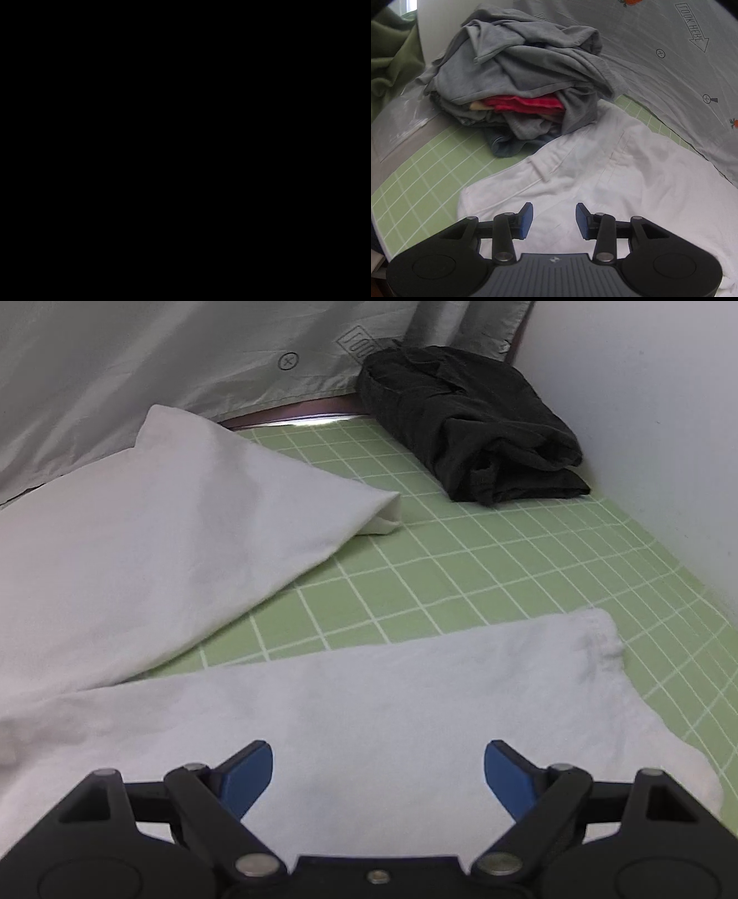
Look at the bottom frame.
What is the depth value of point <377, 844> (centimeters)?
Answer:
17.3
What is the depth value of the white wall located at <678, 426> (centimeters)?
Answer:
35.4
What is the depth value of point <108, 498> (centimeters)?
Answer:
36.0
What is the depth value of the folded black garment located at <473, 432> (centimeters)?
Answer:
36.1
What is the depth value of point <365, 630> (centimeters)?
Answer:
27.2
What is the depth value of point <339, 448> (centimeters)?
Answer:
46.9
